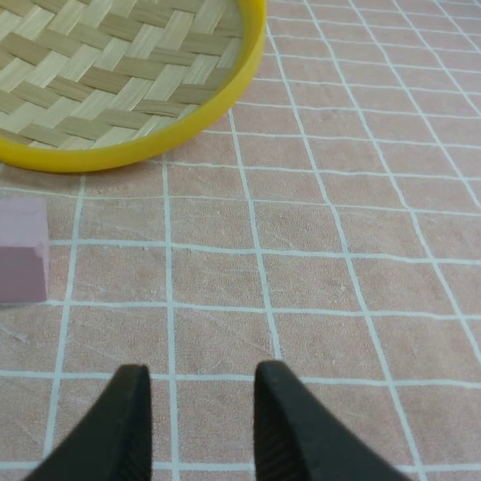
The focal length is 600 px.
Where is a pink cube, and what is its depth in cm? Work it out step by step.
Location: (5, 228)
Edge pixels: (4, 198), (4, 302)
Size in the image = 302 − 198 = 104 px
Physical size ≈ 4.7 cm
Distance from the camera = focal length × physical size / size in the image = 600 × 4.7 / 104 = 27.1 cm
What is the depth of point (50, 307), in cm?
27.8
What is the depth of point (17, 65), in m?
0.413
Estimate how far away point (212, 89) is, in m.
0.367
